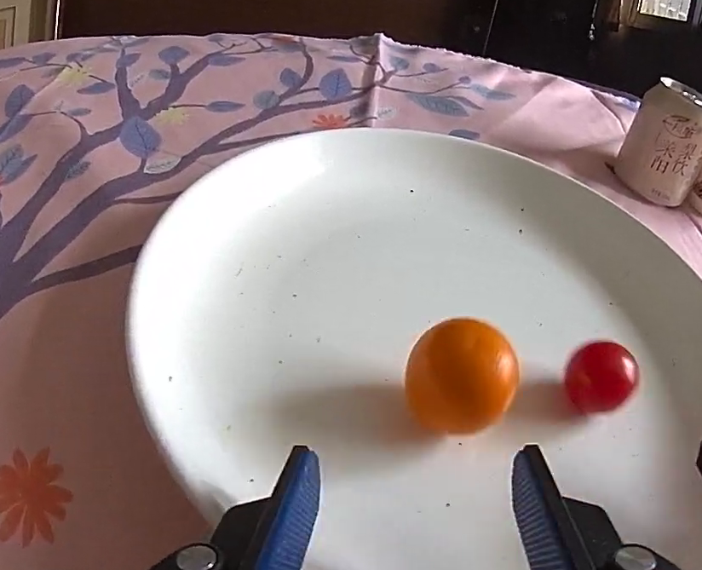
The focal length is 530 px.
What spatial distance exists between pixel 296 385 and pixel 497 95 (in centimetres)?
36.2

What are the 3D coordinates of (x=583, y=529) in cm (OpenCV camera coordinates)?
(4.0, 4.2, 7.8)

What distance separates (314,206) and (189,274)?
0.265ft

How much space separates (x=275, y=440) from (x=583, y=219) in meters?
0.206

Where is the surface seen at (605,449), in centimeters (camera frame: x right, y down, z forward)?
(9.6, 6.2, 17.5)

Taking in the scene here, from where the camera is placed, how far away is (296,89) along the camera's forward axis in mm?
374

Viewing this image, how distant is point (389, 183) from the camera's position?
273 mm

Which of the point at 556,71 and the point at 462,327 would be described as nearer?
the point at 462,327

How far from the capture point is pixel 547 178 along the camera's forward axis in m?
0.279

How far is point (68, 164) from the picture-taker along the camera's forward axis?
0.272 meters

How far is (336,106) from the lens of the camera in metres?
0.361

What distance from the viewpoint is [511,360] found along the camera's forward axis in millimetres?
155

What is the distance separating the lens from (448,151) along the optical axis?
0.283 metres

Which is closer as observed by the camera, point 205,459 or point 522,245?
point 205,459

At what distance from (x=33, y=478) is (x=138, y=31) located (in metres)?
1.010

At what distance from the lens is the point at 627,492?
16.0 centimetres

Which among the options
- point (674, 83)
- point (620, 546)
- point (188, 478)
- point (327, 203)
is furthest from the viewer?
point (674, 83)

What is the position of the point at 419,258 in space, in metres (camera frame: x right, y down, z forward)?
(0.032, -0.012, 0.243)

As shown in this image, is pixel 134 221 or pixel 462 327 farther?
pixel 134 221

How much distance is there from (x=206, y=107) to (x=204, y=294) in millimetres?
204

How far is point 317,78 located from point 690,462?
35.6 centimetres

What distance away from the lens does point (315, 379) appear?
0.182 m

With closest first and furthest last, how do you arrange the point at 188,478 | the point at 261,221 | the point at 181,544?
the point at 188,478 < the point at 181,544 < the point at 261,221
